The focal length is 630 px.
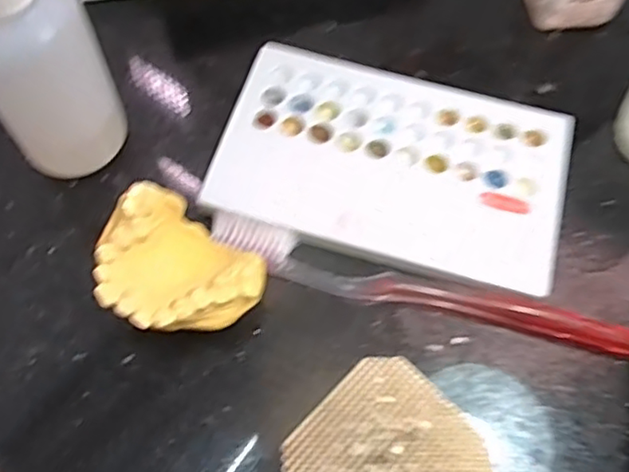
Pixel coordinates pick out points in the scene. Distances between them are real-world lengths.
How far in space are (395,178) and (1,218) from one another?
0.179 meters

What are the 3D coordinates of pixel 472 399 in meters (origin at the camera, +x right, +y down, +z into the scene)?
(0.064, 0.066, 0.256)

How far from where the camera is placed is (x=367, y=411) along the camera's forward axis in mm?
243

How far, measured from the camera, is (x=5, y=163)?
28.6 cm

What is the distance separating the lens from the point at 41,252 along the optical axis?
27.2cm

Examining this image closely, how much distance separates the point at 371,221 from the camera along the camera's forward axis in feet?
0.904

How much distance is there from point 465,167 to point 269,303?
4.30 inches

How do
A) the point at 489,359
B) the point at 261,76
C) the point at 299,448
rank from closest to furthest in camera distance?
1. the point at 299,448
2. the point at 489,359
3. the point at 261,76

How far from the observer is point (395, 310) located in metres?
0.270

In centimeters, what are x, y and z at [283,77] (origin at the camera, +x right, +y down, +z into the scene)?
(-1.5, -7.7, 30.5)

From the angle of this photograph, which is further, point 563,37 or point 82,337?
point 563,37

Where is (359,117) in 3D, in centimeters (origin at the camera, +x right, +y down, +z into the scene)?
(2.1, -5.6, 29.9)

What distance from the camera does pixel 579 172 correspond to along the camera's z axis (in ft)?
1.003

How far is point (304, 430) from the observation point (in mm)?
239

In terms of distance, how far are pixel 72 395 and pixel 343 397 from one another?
0.358 feet

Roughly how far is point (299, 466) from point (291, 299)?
69 mm

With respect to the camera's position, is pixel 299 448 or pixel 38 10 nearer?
pixel 38 10

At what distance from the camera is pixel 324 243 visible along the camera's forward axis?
27.5cm

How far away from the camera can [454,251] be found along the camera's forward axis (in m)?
0.274

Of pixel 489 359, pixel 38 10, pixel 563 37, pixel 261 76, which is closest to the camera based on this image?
pixel 38 10

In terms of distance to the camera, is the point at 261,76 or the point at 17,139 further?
the point at 261,76

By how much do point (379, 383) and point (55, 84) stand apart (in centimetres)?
17.0

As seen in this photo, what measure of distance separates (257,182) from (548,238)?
0.423 ft
